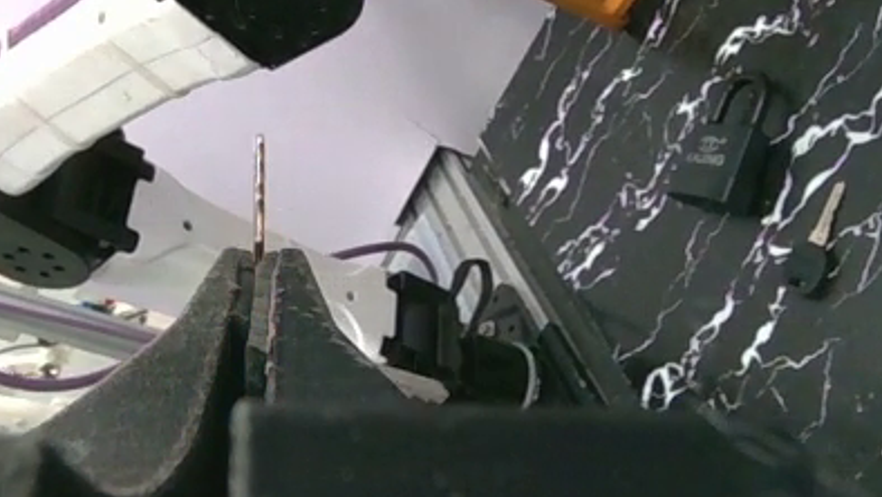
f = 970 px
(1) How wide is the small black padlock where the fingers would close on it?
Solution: approx. 0.05 meters
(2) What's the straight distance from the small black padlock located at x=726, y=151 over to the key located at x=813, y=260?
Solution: approx. 0.09 meters
